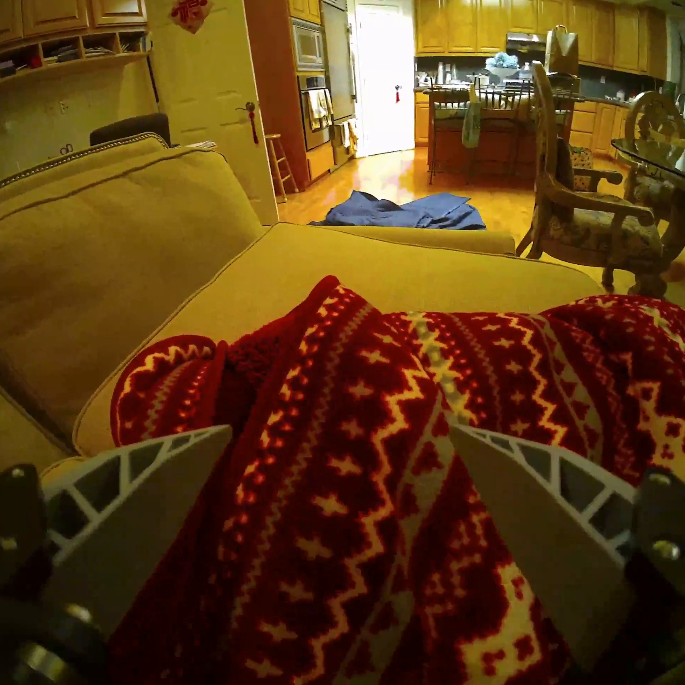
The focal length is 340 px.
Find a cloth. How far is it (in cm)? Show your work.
Pixel: (444, 210)
Opposite edges: (334, 207), (478, 212)
Apparent size = √((478 - 334)² + (212 - 207)²) = 144 px
True size ≈ 115.7 cm
Distance from the camera = focal length · true size / apparent size = 340 · 115.7 / 144 = 273.2 cm
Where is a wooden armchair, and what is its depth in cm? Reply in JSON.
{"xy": [594, 229], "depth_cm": 118.0}
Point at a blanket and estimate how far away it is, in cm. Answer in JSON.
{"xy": [338, 550], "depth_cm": 12.3}
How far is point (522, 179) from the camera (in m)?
3.271
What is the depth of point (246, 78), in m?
2.090
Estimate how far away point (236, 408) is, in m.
0.158
